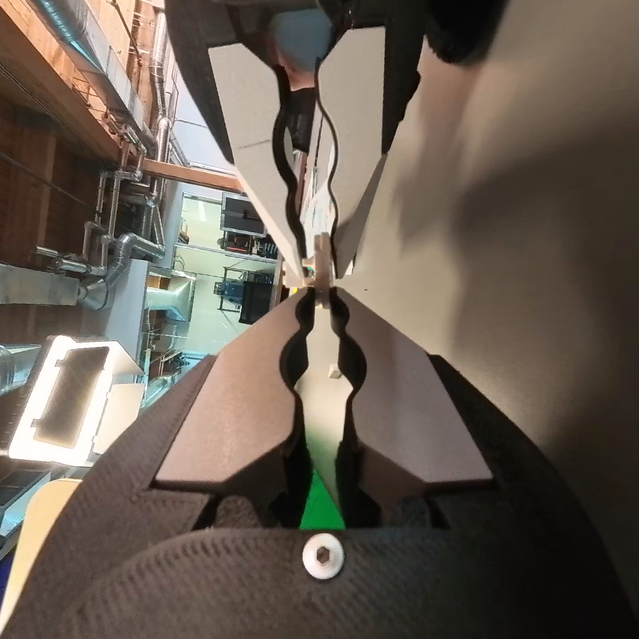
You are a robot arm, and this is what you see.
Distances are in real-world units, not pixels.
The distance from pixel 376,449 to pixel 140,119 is 564.8 cm.
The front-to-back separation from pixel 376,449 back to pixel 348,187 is 8.0 cm.
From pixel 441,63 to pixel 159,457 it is 21.5 cm.
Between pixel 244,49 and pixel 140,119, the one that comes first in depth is pixel 244,49.
